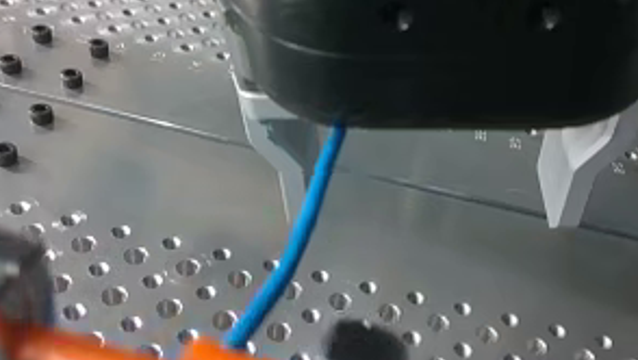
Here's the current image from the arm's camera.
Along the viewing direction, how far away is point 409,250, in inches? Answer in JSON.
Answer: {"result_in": 11.3}
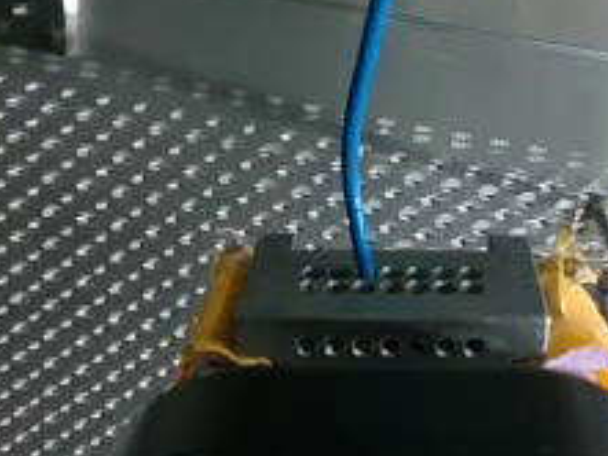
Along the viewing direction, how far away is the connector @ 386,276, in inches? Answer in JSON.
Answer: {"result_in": 4.6}
